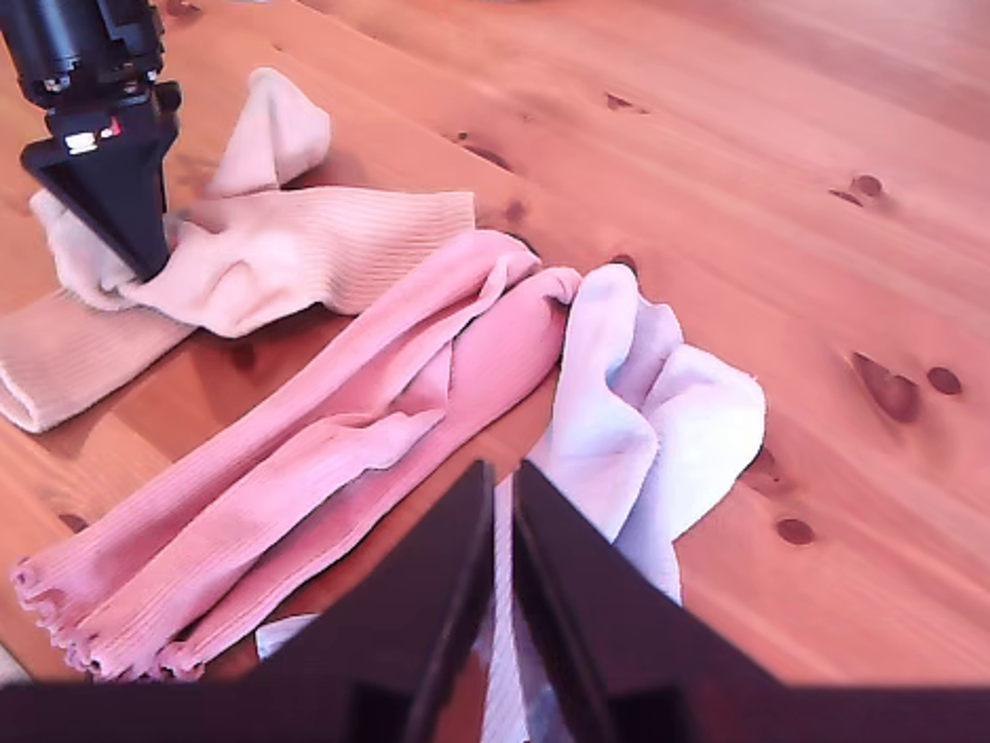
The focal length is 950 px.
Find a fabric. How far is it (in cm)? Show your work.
Position in the image: (269, 501)
Edges: (66, 650), (571, 271)
Apparent size = √((571 - 66)² + (650 - 271)²) = 631 px
Real size ≈ 24.3 cm
Depth = focal length · real size / apparent size = 950 · 24.3 / 631 = 36.6 cm
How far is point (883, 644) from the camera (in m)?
0.344
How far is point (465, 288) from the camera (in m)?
0.420
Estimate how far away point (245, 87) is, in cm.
56.9
